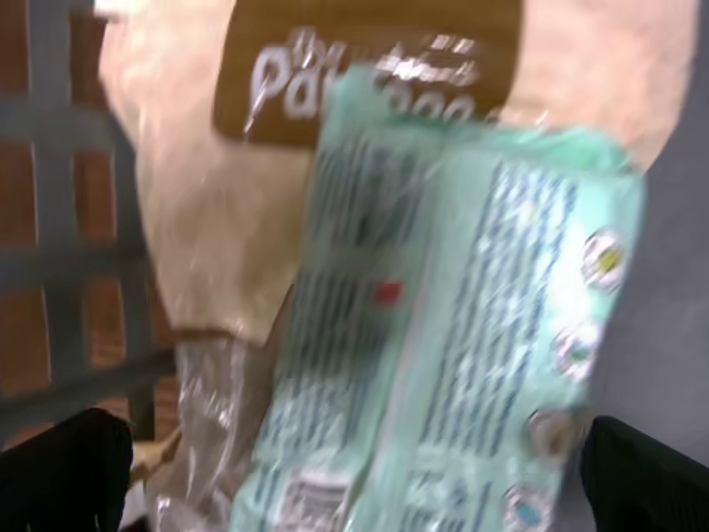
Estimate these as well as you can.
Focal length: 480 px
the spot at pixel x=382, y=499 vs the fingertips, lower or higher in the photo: lower
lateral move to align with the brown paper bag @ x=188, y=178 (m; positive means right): -0.041
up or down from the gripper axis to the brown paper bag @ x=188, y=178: up
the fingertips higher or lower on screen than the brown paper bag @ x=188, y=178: lower
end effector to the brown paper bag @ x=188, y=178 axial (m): 0.051
